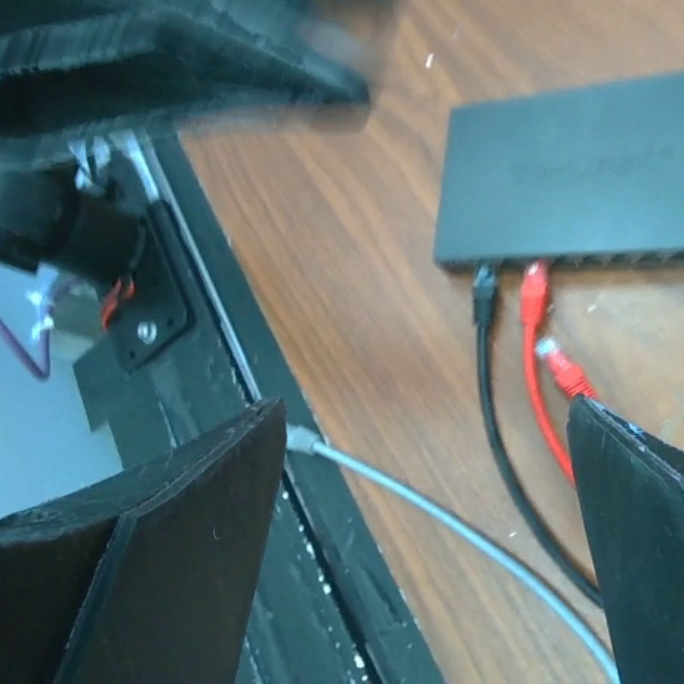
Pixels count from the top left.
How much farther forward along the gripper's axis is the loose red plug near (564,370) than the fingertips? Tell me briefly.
The loose red plug near (564,370): 96 millimetres.
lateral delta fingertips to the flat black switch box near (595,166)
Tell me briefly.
It's 88 millimetres right.
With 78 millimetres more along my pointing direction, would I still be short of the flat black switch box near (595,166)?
Yes.
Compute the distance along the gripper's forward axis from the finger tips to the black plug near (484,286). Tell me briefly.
146 millimetres.
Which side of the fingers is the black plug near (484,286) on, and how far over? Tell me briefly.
Maybe 32 millimetres right.
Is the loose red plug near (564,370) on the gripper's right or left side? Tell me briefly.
Easy: right.
